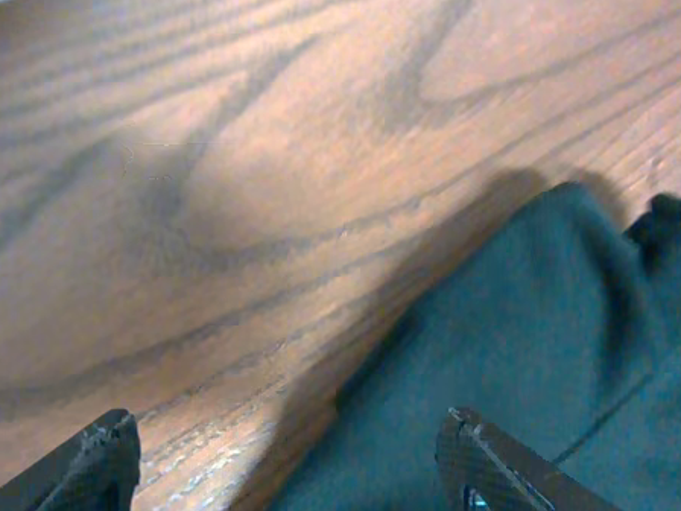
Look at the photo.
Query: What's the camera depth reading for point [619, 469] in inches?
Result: 7.3in
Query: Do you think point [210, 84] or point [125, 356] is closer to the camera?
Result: point [125, 356]
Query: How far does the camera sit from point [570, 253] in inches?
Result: 7.2in
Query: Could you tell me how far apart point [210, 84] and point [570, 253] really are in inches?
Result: 5.7in
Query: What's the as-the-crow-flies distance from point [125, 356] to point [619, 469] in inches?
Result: 7.0in
